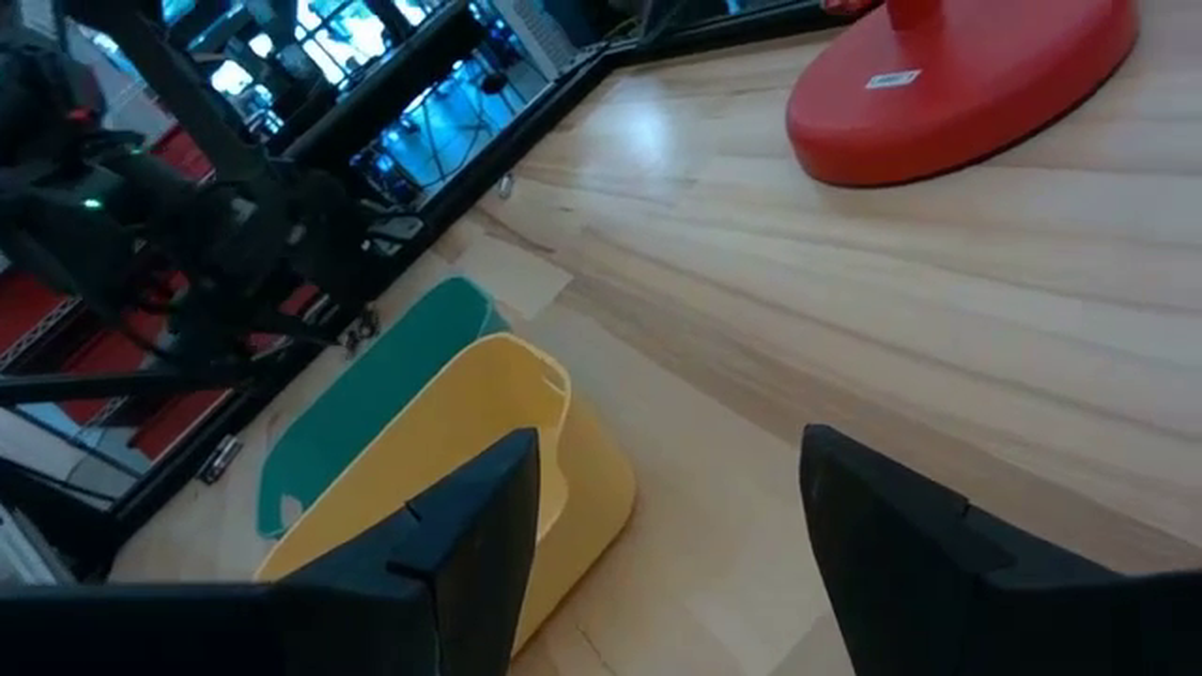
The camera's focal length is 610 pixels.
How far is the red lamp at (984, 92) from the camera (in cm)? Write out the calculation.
True size ≈ 13.4 cm
Opposite edges: (793, 92), (1092, 92)
Apparent size = 1092 - 793 = 299 px
Depth = focal length * true size / apparent size = 610 * 13.4 / 299 = 27.3 cm
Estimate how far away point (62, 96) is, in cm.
38.5
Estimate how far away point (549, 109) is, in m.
0.683
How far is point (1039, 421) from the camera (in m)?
0.171
